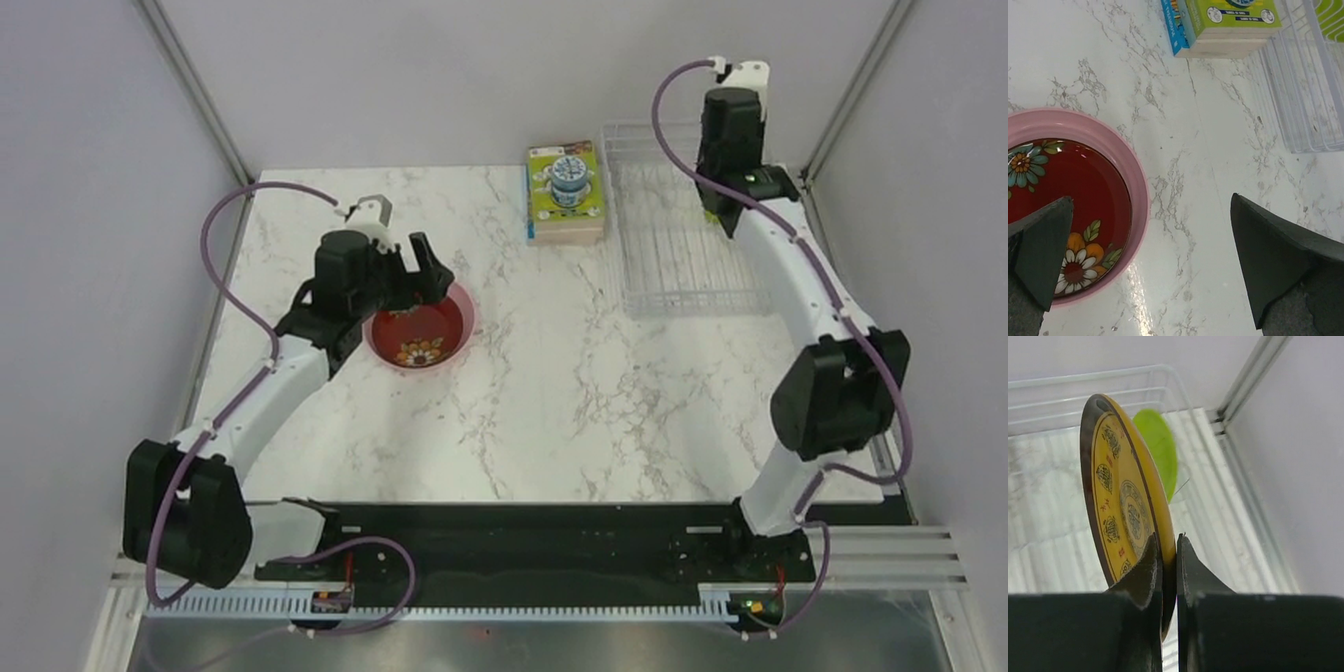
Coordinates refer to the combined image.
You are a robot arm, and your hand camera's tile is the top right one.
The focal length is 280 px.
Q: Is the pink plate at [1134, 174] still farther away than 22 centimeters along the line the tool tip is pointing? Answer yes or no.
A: no
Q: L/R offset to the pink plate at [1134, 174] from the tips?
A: left 1.9 centimeters
